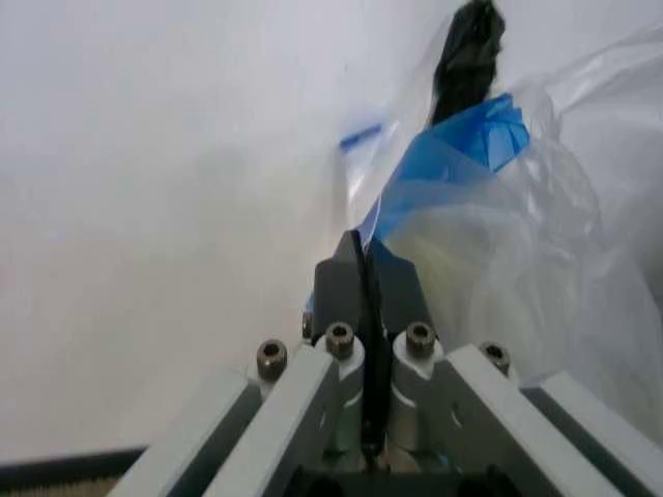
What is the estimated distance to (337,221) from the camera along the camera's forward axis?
0.441m

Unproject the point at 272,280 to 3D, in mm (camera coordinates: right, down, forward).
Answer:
(-80, 30, 463)

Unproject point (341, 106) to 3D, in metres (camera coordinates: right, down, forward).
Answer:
(0.011, -0.120, 0.374)

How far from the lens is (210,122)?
35.1 cm

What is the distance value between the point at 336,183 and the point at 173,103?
0.189 meters

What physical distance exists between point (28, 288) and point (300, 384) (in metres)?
0.472

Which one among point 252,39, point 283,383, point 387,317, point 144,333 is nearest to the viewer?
point 283,383

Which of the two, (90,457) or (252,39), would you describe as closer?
(252,39)

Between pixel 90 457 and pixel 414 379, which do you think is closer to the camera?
pixel 414 379

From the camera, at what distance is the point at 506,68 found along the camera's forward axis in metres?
0.397

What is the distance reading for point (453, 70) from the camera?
34.6 cm

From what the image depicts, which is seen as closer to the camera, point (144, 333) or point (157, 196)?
point (157, 196)

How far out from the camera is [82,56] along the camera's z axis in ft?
0.985

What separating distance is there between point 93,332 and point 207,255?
17.6 centimetres

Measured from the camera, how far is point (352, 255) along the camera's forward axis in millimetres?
124

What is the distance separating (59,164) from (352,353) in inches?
15.09

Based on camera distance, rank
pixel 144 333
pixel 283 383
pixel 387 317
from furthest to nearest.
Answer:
pixel 144 333
pixel 387 317
pixel 283 383

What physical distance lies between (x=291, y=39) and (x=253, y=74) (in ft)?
0.151

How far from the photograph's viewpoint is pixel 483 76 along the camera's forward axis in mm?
347

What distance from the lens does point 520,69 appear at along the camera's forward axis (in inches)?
15.83

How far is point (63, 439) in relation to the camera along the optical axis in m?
0.516

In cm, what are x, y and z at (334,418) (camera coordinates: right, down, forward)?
(0.1, 3.1, 8.4)

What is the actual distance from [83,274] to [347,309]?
1.390 ft
